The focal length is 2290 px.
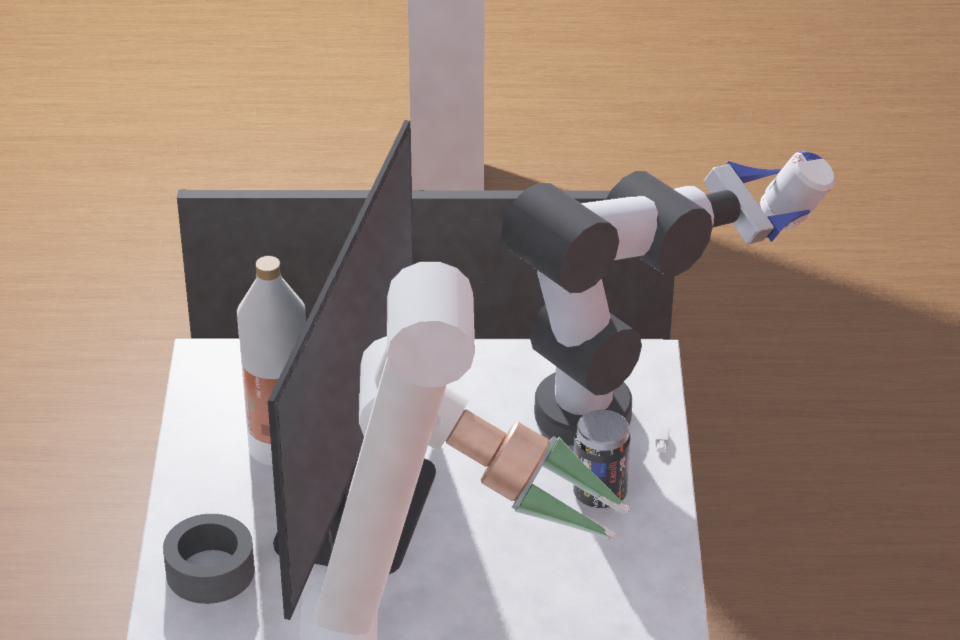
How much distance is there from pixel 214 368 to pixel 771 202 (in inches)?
32.21

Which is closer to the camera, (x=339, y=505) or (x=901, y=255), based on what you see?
(x=339, y=505)

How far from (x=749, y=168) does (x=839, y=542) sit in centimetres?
104.9

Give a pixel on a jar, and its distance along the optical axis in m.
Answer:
(603, 452), 2.936 m

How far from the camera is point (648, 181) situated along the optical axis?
303.8cm

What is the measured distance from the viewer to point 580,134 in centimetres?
498.1

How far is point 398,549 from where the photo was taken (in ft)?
9.610

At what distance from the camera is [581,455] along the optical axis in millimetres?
2953

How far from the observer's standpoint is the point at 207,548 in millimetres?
2938

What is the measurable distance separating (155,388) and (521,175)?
38.77 inches

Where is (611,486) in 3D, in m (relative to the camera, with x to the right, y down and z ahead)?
(0.171, 0.216, 2.972)

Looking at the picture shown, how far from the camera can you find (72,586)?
3.929 meters

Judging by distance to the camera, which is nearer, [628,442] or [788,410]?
[628,442]

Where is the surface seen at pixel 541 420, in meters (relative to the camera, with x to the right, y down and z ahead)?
(0.083, 0.136, 3.104)

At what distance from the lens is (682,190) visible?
306.3 cm

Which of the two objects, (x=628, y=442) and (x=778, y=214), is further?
(x=778, y=214)

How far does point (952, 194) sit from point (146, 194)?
1.696 m

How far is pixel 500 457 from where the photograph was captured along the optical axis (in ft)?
8.222
